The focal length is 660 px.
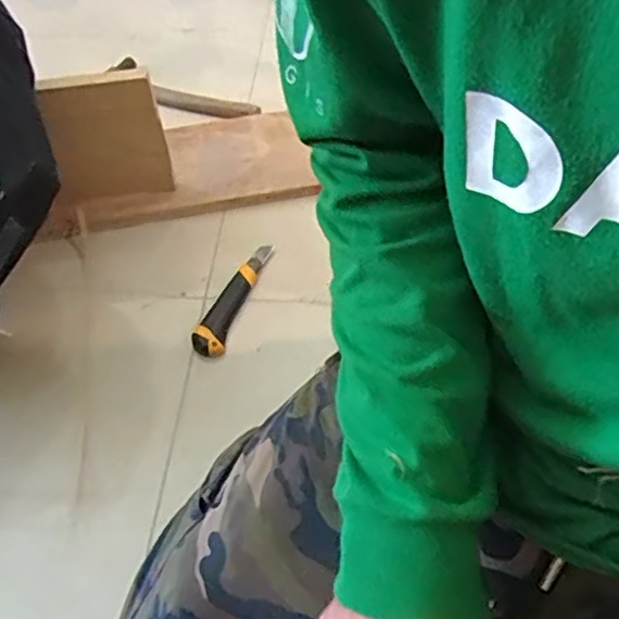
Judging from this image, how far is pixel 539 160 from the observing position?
0.230 meters

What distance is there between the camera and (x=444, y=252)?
345 millimetres

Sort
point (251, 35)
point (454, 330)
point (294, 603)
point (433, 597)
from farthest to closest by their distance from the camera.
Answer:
point (251, 35)
point (294, 603)
point (454, 330)
point (433, 597)

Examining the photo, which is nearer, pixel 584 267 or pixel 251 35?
pixel 584 267

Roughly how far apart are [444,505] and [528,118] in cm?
17.6

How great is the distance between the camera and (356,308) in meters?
0.349

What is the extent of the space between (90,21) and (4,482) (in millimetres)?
1020

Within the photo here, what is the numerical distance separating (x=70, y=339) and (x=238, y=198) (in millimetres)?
303

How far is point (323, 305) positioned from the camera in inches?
32.72

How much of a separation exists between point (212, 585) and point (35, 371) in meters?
0.421

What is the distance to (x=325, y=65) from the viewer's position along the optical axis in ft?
0.968

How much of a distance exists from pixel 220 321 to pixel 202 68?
66.7 centimetres

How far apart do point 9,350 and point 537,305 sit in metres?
0.654

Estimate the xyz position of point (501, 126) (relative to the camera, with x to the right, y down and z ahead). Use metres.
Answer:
(0.068, -0.065, 0.235)

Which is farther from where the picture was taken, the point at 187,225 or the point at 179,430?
the point at 187,225

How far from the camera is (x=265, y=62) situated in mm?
1095

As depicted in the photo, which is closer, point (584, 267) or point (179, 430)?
point (584, 267)

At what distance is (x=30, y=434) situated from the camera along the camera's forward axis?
0.725 meters

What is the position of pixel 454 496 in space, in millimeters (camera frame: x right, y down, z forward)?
(68, 88, 312)

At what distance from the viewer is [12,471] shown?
27.64 inches

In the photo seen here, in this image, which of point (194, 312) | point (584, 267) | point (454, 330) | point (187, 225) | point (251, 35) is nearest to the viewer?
point (584, 267)

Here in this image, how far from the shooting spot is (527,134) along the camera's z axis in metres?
0.227

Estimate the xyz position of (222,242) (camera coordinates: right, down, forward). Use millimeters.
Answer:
(-116, -89, 883)
